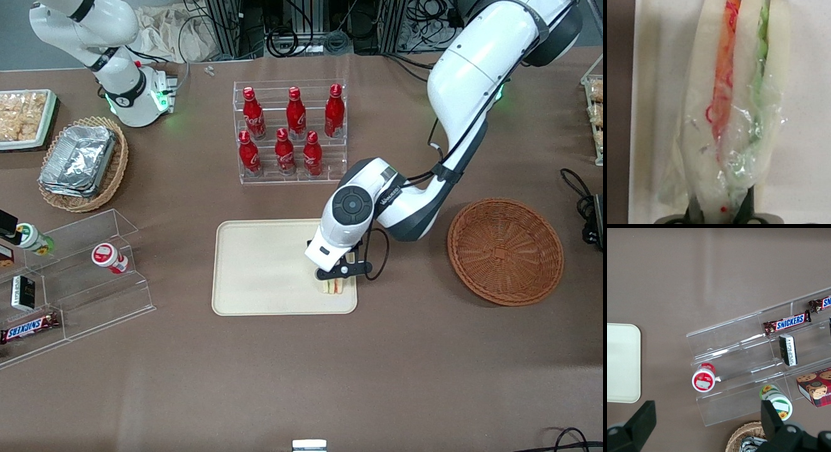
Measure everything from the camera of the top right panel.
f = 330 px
1. Distance from the sandwich near (x=734, y=88) to the spot at (x=709, y=156)? (in mm) Number only.
30
2. The spot at (x=640, y=119) is how far from the camera? (in mm) Number only.
225
3. What's the distance to the sandwich near (x=734, y=88) from the camera position? (in mm) Number only.
140
